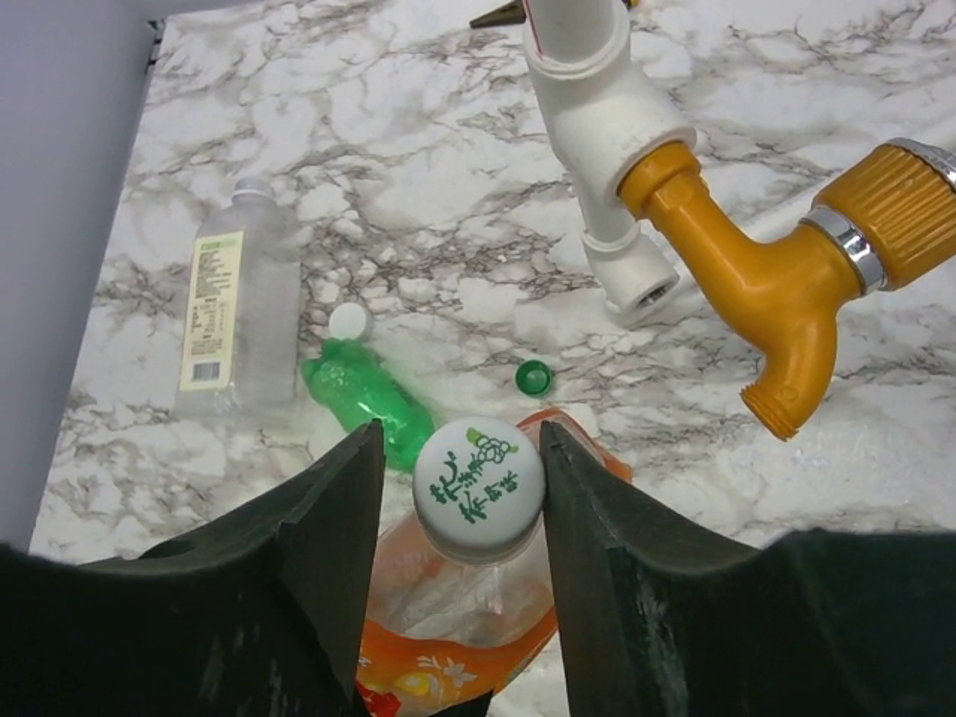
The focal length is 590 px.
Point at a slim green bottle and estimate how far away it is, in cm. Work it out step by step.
Pixel: (347, 380)
Endpoints: (345, 429), (393, 378)
Span in the image = √((393 - 345)² + (429 - 378)²) = 70 px
Real span ≈ 5.7 cm
Depth = focal length · real span / span in the image = 590 · 5.7 / 70 = 48.0 cm
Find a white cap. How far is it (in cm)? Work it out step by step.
Pixel: (480, 469)
Endpoints: (478, 417), (478, 563)
Span in the image = 563 - 417 = 146 px
Real span ≈ 3.2 cm
Depth = focal length · real span / span in the image = 590 · 3.2 / 146 = 12.9 cm
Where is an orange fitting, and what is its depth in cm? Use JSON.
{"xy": [781, 292], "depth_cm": 17.2}
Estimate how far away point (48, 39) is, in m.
0.628
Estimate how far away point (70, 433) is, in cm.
61.3
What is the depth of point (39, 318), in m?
0.625
